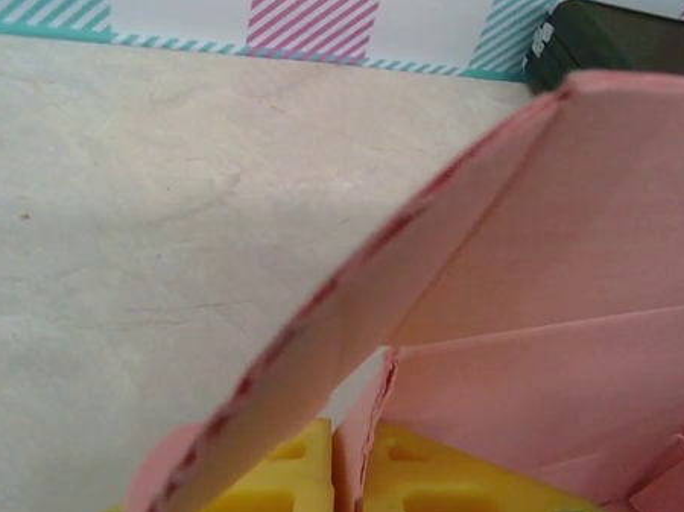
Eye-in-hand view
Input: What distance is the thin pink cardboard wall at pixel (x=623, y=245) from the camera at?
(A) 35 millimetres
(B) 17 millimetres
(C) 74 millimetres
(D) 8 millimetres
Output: (C) 74 millimetres
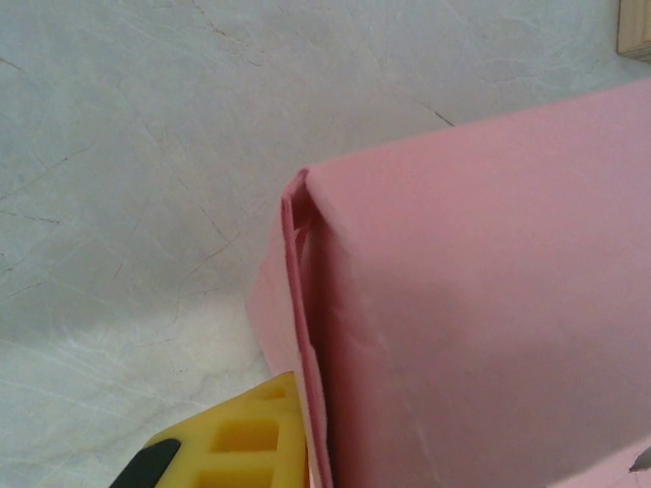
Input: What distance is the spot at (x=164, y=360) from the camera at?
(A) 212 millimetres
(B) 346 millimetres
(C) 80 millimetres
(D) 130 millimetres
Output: (D) 130 millimetres
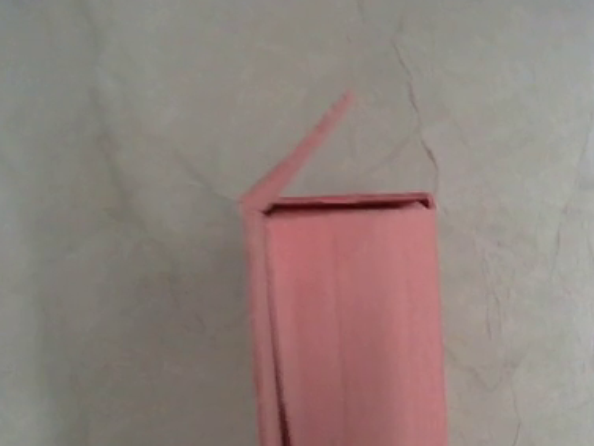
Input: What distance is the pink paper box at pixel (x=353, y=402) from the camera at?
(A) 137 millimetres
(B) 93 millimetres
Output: (A) 137 millimetres
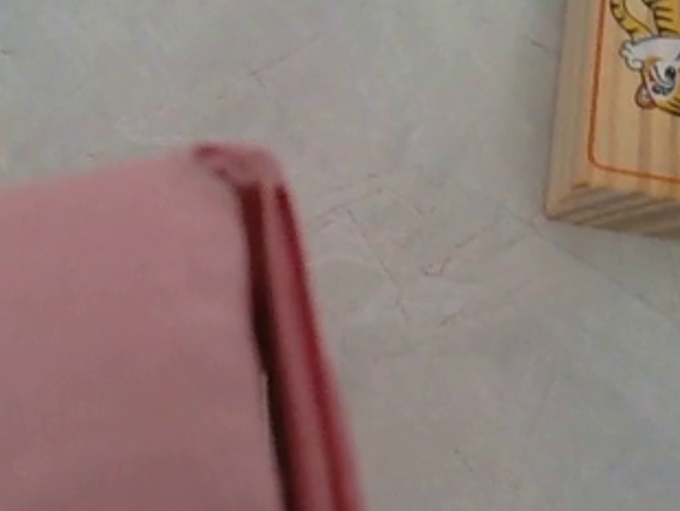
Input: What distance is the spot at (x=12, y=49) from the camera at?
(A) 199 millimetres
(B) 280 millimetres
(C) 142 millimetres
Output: (C) 142 millimetres
